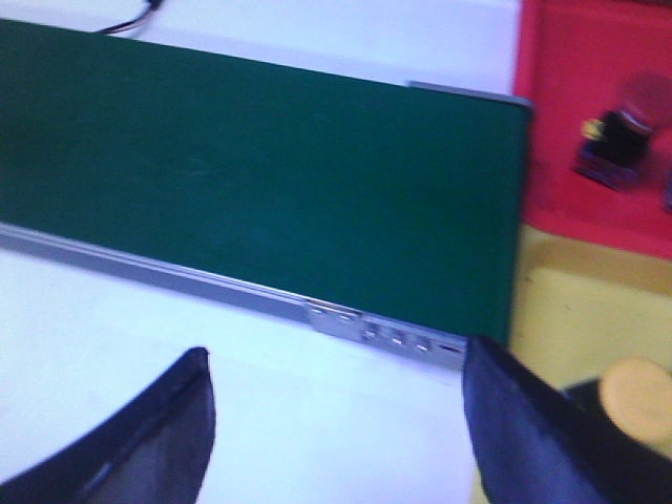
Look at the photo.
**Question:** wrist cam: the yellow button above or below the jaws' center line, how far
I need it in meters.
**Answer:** Moving 0.082 m down aligns it.

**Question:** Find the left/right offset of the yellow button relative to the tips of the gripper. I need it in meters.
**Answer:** Something like 0.141 m right.

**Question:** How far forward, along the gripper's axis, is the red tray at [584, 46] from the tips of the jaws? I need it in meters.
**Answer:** Roughly 0.347 m.

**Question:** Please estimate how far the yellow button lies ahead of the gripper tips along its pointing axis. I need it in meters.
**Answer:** 0.112 m along the approach axis.

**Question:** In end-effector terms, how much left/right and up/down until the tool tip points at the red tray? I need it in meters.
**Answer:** 0.195 m right and 0.069 m up in the gripper frame.

